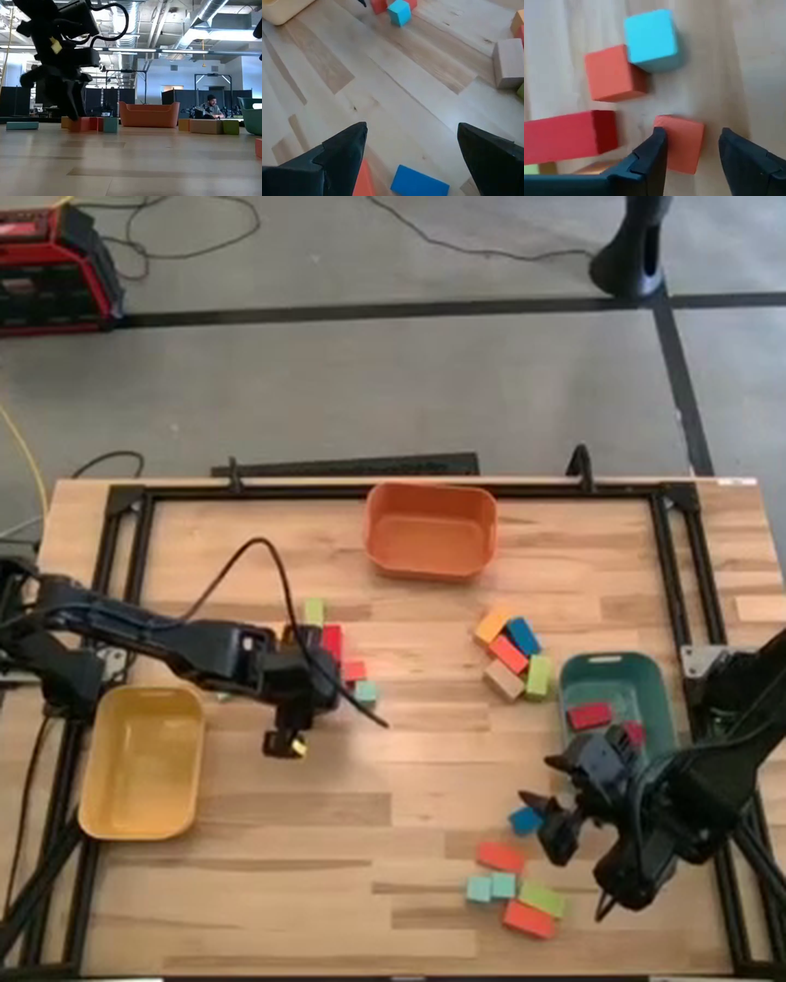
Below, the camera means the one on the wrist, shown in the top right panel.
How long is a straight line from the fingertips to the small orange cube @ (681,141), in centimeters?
0.8 cm
